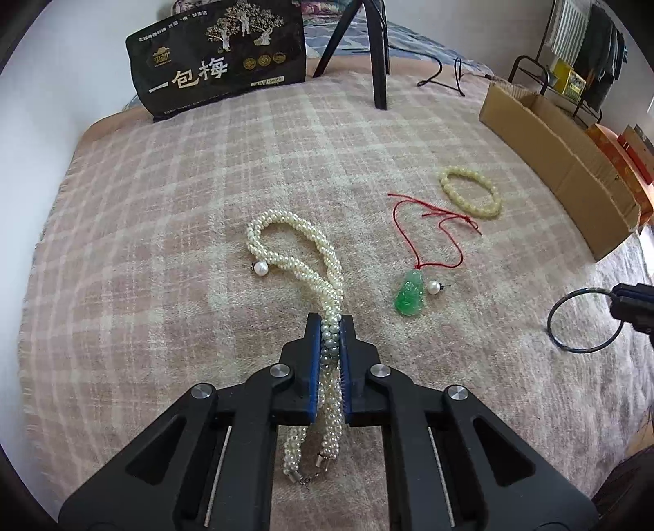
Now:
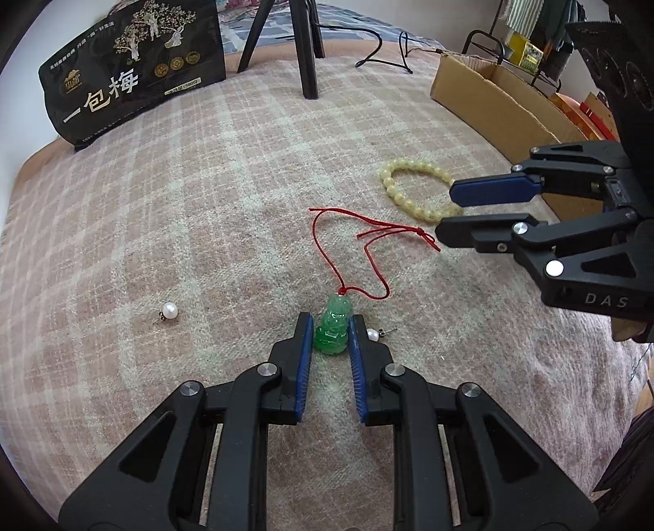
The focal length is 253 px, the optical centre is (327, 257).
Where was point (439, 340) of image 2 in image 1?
[479, 299]
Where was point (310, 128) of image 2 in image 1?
[384, 133]
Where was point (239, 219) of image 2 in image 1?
[331, 192]
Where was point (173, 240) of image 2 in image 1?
[274, 199]
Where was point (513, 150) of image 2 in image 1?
[545, 170]
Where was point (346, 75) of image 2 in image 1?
[410, 93]
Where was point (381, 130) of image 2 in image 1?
[439, 142]
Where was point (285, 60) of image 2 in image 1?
[357, 72]
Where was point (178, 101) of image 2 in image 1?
[263, 93]
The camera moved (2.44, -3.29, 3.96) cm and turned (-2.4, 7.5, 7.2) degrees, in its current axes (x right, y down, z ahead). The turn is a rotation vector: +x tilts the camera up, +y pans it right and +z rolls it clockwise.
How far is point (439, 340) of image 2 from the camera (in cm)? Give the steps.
Match in image 1: (479, 299)
Lens distortion: too large to triangulate
Estimated depth: about 11.7 cm
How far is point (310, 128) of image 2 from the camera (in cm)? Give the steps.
Match in image 1: (384, 133)
Lens distortion: too large to triangulate
Estimated depth: about 18.5 cm
